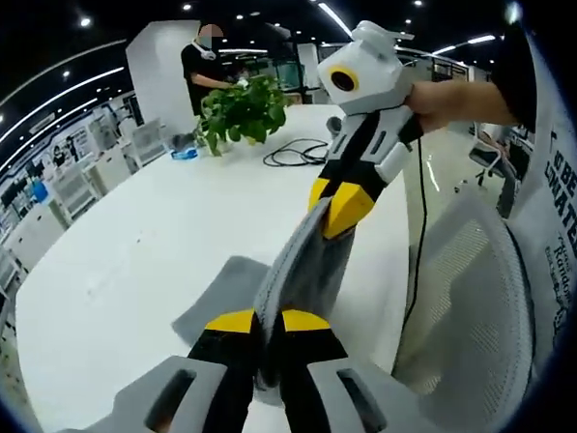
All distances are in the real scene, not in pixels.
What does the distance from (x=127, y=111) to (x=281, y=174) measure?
20.103 ft

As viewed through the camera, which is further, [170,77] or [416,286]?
[170,77]

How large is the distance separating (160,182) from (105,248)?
0.364m

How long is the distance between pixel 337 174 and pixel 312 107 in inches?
61.06

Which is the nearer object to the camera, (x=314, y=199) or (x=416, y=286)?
(x=314, y=199)

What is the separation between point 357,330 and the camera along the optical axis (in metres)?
0.247

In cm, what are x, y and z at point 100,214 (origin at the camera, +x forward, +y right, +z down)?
(58.0, -77.7, -1.1)

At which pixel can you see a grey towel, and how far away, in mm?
[297,272], 132 mm

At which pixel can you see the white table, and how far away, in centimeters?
(157, 233), 44.7 centimeters

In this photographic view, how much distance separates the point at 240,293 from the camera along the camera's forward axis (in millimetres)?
310

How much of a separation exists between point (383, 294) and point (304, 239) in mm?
231

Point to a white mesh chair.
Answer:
(466,301)

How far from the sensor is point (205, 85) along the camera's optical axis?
1.203 metres

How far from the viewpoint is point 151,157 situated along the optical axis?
2228mm

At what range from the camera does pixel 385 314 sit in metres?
0.257

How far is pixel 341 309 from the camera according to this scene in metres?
0.276

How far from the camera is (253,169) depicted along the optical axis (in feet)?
2.157

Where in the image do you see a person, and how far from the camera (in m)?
(205,64), 1.184 m

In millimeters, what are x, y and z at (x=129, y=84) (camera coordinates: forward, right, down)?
(3413, -4289, -3658)

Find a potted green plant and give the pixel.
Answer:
(244,112)

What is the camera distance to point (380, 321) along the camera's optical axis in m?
0.251
